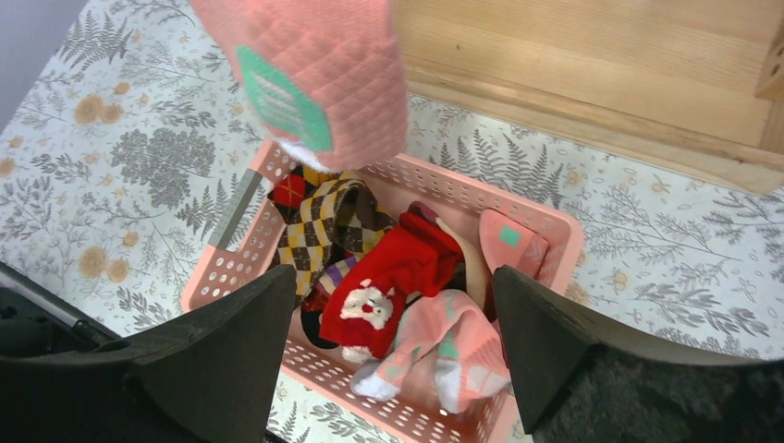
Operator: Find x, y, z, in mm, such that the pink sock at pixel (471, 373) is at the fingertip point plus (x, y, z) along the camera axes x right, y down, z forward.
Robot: (59, 95, 158)
